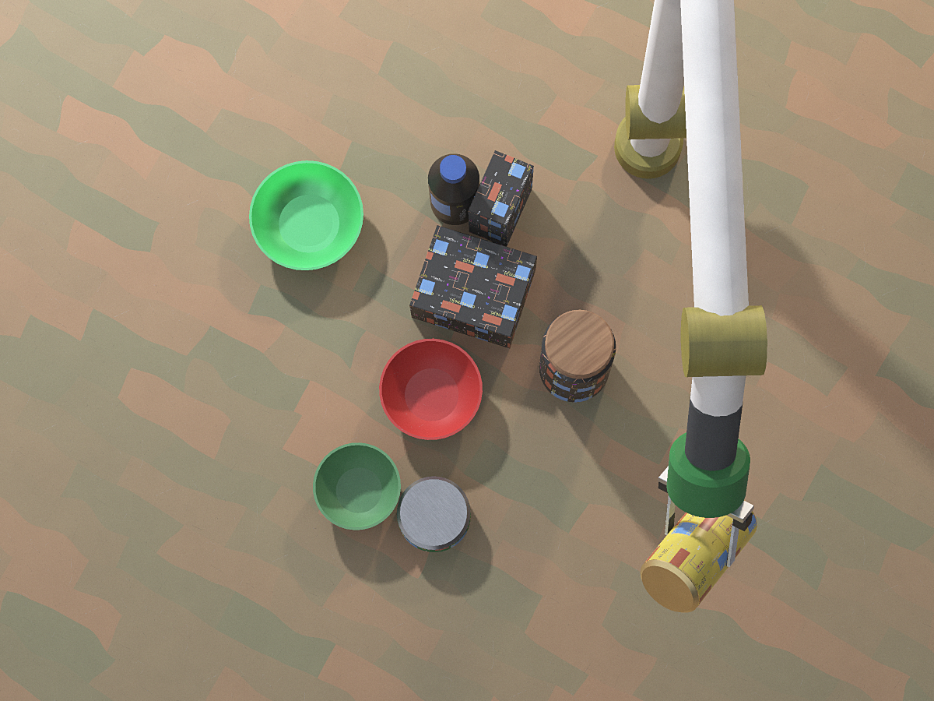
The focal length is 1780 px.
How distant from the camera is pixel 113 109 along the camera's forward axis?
2190 mm

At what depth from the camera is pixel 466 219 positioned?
2.140m

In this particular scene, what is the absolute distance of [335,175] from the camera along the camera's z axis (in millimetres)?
2135

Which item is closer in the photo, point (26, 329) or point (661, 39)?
point (661, 39)

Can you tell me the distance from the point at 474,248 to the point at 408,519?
325 mm

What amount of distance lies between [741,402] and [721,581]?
0.512 m

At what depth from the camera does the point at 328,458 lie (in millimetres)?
2057

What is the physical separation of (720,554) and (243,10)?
3.123ft

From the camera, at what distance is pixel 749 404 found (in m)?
2.099

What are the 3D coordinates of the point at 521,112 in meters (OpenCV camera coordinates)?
(0.067, -0.292, 2.183)

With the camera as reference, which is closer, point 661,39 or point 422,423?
point 661,39

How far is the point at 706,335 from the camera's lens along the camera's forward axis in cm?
152.8

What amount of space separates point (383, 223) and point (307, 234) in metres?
0.092

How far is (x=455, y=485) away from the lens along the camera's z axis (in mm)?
2048

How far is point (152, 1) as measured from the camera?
2.221 metres

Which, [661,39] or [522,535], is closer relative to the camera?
[661,39]

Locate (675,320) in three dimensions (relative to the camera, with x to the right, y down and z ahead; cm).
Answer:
(25.0, -3.6, 212.2)
